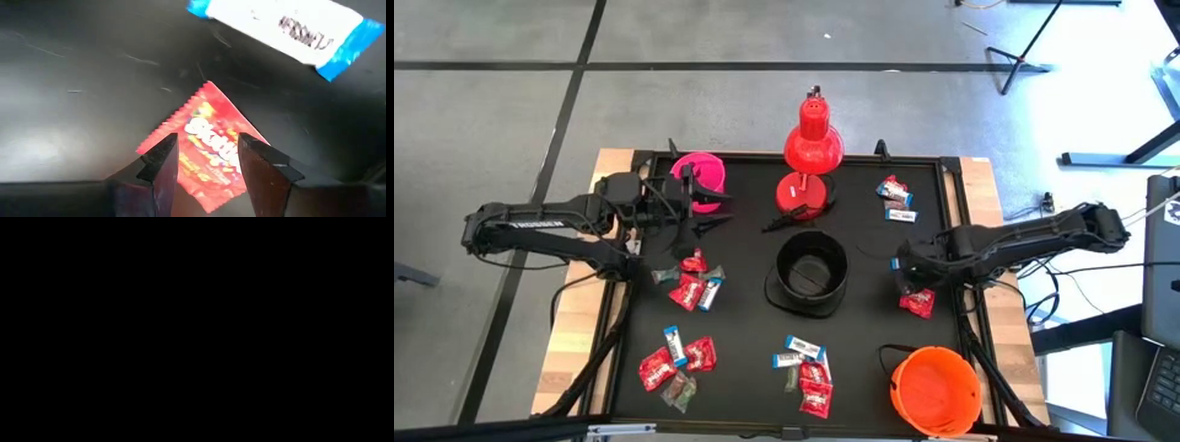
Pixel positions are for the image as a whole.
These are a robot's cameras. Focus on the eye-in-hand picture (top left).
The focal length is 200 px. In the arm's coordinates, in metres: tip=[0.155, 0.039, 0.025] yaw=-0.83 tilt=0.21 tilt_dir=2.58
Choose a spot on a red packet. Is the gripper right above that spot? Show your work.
Red packet: at (205, 145)
Going straight down, the gripper lands at: (215, 119)
Error right in the image: about -0.007 m
Error up in the image: about -0.021 m
Image right, in the arm's axes = (cos(yaw), sin(yaw)) = (cos(-0.83), sin(-0.83)) = (0.675, -0.738)
Image up, in the arm's axes = (-sin(yaw), cos(yaw)) = (0.738, 0.675)
Move = error right * image right + error up * image up = -0.007 * (0.675, -0.738) + (-0.021) * (0.738, 0.675) = (-0.020, -0.009) m
New position = tip + move = (0.155, 0.039) + (-0.020, -0.009) = (0.135, 0.030) m
Length of the move = sqrt((-0.020)^2 + (-0.009)^2) = 0.022 m
Lined up (within 0.02 m)? 0.022 >= 0.02, so no
